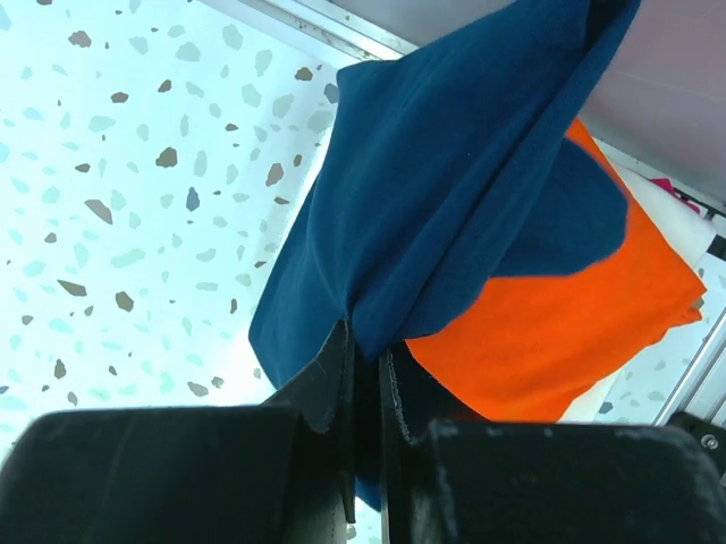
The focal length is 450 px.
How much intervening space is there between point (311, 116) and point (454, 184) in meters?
0.269

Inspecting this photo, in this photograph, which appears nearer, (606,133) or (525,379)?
(525,379)

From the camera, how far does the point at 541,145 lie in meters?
0.119

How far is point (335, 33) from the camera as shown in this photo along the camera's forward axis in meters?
0.363

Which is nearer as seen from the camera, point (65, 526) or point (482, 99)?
point (65, 526)

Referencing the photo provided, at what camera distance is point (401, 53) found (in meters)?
0.361

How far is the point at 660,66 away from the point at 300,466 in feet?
0.997

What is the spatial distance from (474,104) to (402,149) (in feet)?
0.079

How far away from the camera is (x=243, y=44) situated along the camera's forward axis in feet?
1.151

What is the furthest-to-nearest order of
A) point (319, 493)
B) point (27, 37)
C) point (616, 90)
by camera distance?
point (27, 37) → point (616, 90) → point (319, 493)

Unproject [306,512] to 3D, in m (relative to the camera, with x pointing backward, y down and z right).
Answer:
(-0.052, 0.027, -0.008)

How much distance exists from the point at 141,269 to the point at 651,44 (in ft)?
1.305

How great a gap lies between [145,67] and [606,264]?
1.257ft

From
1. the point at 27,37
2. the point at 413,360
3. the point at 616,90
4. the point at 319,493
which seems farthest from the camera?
the point at 27,37

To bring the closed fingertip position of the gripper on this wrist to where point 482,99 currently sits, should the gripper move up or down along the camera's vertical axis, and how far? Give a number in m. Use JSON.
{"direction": "up", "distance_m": 0.070}

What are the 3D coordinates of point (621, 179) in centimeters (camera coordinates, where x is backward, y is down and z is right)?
(-32.2, -7.2, 18.1)

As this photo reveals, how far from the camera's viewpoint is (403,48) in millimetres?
363

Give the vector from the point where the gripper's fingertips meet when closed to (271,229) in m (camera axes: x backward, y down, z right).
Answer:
(-0.231, -0.060, -0.084)

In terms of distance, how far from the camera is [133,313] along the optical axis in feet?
1.287

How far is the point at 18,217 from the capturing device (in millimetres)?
374

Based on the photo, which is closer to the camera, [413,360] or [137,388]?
[413,360]

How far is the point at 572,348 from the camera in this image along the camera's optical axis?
12.80 inches

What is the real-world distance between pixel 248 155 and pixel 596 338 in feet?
1.005

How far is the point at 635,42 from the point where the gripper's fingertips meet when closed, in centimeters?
22.5

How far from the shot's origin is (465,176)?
12.3 centimetres

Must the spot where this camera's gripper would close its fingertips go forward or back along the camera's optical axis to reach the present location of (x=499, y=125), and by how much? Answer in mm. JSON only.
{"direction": "back", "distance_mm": 24}

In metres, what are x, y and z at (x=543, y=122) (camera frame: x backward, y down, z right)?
(-0.117, -0.041, 0.045)
